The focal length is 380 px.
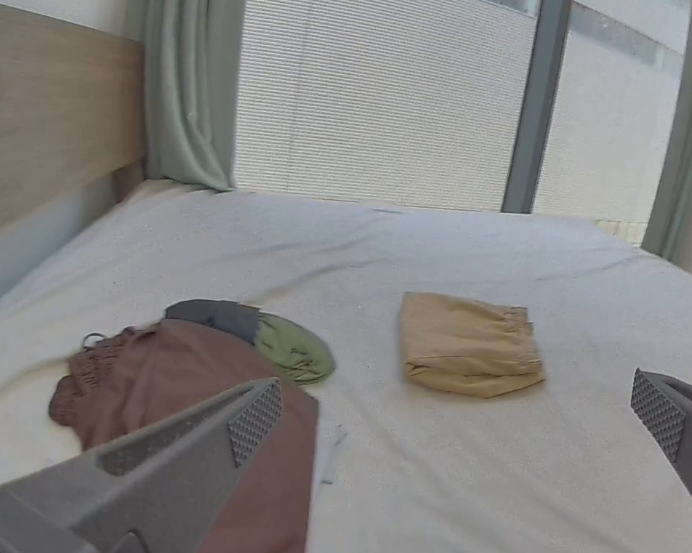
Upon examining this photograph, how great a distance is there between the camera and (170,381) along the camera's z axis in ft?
1.456

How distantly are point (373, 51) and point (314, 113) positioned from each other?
34.4 cm

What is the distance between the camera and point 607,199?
169.6 cm

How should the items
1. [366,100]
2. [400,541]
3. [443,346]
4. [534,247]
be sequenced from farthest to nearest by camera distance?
[366,100]
[534,247]
[443,346]
[400,541]

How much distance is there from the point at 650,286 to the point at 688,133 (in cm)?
129.1

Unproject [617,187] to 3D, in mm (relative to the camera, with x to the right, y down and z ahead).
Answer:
(1476, -447, 1675)

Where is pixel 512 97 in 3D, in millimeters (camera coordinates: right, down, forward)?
(748, -820, 1483)

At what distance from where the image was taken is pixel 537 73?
4.525 feet

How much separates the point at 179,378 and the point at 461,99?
4.941 feet

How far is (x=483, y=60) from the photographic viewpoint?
1.391 m

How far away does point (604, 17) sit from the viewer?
1278 mm

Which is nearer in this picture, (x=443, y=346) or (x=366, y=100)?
(x=443, y=346)

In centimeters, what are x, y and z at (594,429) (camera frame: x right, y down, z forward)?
(34.1, 24.3, 46.6)

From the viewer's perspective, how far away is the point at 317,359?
57.5cm

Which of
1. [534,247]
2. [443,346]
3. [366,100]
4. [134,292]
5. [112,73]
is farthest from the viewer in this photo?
[366,100]

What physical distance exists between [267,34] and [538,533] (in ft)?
5.139

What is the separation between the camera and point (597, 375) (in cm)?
57.2

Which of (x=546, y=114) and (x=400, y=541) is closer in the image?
(x=400, y=541)

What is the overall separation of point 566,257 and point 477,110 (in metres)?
0.811

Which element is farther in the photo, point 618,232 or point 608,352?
point 618,232

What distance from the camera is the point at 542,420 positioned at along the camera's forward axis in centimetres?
49.4

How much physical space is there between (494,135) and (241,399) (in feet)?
5.774

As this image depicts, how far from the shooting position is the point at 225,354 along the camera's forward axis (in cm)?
52.5
